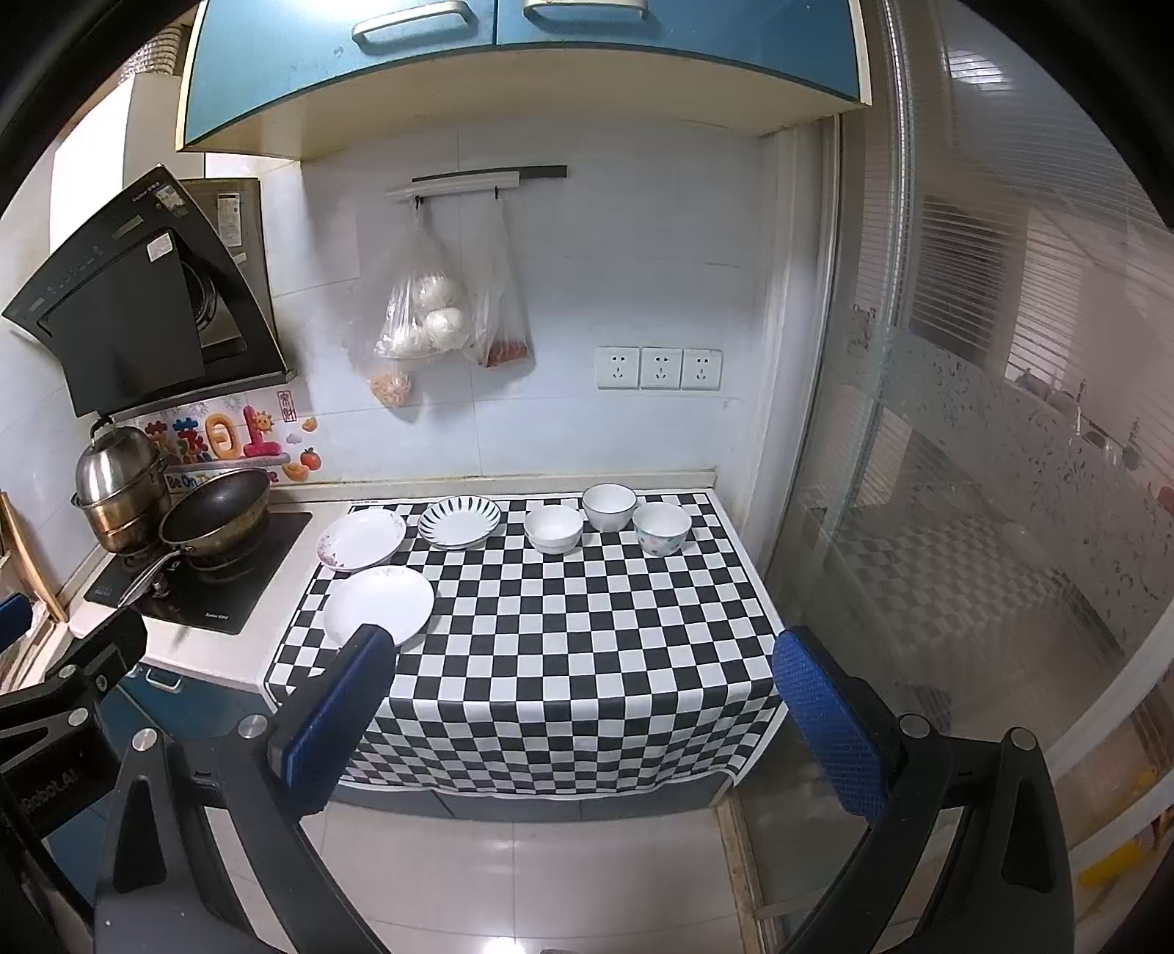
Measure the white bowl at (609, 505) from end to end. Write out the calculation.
True size ≈ 10.0 cm
Edges: (584, 509), (636, 506)
Apparent size = √((636 - 584)² + (509 - 506)²) = 52 px
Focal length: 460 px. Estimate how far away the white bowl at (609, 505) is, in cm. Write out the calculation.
Distance from the camera = focal length · true size / apparent size = 460 · 10.0 / 52 = 88.5 cm
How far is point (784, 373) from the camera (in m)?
0.742
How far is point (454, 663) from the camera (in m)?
0.621
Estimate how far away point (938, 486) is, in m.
0.449
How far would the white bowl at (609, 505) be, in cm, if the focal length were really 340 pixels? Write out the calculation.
Distance from the camera = focal length · true size / apparent size = 340 · 10.0 / 52 = 65.4 cm
